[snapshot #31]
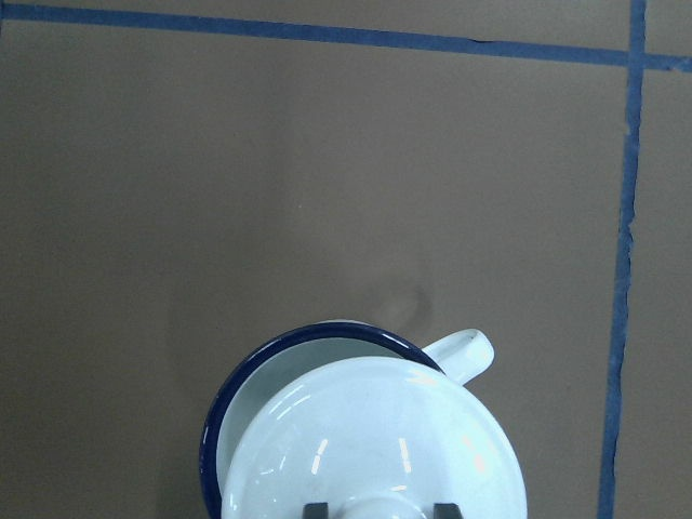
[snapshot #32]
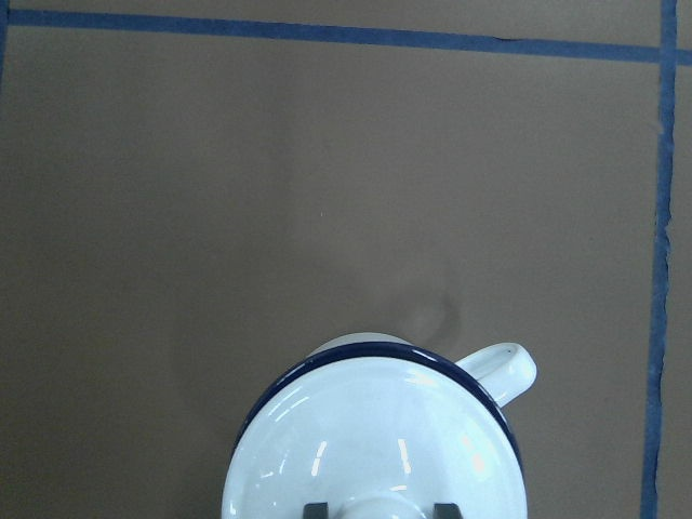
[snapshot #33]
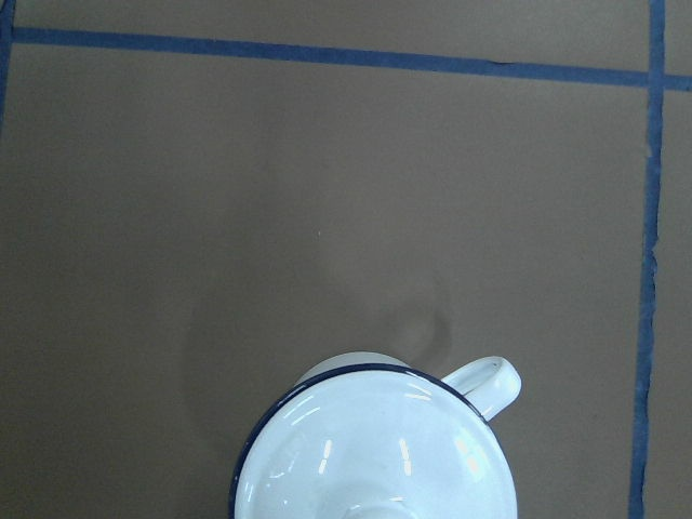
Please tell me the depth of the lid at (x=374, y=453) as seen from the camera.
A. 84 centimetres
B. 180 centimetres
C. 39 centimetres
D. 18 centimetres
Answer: D
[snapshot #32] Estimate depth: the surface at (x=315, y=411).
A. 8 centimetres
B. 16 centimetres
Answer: B
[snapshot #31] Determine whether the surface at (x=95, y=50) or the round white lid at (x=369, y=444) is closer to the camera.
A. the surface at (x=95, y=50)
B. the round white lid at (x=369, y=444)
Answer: B
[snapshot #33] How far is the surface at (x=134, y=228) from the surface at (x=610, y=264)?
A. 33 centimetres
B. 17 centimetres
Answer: A
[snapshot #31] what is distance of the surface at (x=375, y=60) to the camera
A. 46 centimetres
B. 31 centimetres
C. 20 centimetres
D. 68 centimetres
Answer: B
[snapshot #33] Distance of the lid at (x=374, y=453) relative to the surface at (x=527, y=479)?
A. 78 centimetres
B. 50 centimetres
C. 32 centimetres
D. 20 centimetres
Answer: D
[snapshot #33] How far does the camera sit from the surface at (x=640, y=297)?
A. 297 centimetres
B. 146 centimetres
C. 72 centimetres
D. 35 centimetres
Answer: D
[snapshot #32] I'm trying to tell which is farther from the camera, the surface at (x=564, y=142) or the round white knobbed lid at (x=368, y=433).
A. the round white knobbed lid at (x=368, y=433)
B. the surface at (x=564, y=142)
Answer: B
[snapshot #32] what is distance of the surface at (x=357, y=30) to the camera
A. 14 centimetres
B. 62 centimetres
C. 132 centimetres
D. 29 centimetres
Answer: D
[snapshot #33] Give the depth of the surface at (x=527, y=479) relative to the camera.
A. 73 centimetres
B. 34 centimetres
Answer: B
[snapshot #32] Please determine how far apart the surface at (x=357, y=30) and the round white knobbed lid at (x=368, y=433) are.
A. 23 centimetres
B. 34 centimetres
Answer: A
